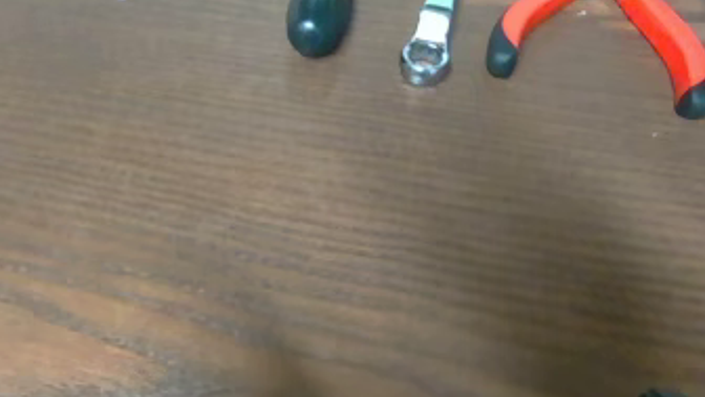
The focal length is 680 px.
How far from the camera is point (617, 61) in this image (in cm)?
28.0

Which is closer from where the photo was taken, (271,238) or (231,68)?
(271,238)

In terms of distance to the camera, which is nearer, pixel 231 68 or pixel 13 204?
pixel 13 204

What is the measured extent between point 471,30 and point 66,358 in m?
0.199

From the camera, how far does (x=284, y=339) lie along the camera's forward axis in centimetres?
20.8

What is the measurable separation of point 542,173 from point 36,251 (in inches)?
6.95

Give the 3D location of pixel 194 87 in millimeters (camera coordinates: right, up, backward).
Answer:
(-62, 43, -261)

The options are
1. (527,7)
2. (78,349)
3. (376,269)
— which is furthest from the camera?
(527,7)

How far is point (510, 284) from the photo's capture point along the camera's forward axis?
0.223m

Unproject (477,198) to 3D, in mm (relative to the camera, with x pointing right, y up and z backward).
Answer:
(43, 0, -240)

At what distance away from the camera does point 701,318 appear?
0.220 metres

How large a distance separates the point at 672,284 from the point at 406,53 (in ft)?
0.404

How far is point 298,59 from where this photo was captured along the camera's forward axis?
0.894ft

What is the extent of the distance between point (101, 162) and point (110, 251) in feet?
0.122

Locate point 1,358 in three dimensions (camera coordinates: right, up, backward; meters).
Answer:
(-0.107, -0.049, -0.199)

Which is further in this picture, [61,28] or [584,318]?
[61,28]

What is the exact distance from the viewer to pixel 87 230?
0.736 ft

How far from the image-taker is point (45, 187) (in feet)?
0.763

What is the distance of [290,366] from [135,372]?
1.83 inches

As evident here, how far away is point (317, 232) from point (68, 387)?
0.092 metres

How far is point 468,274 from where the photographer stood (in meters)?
0.224

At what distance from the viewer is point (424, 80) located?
10.52 inches

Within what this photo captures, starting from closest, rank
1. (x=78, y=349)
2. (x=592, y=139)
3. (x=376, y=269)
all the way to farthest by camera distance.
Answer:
(x=78, y=349) < (x=376, y=269) < (x=592, y=139)
